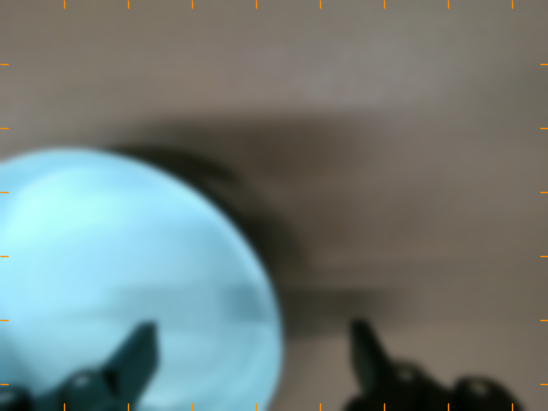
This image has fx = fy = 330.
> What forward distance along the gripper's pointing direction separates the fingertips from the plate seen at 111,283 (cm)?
1.9 cm
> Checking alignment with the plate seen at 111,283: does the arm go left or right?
Left
